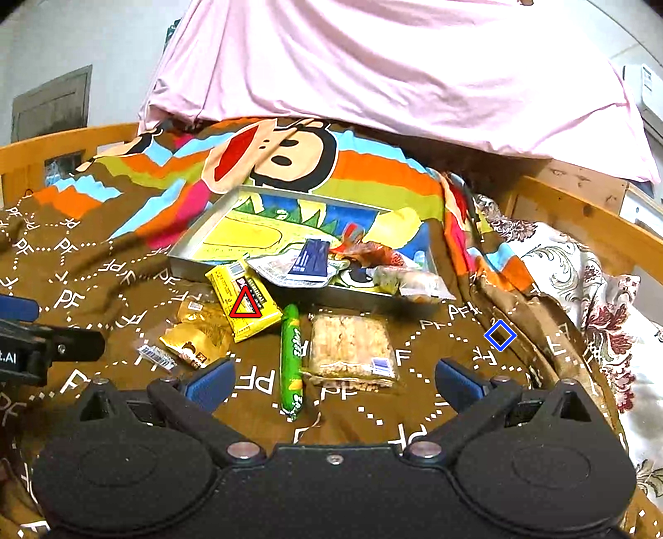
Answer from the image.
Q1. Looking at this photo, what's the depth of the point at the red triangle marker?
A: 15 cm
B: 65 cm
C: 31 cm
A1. C: 31 cm

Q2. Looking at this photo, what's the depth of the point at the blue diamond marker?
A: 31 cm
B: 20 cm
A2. A: 31 cm

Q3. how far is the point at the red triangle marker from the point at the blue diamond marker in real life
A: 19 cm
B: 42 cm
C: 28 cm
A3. C: 28 cm

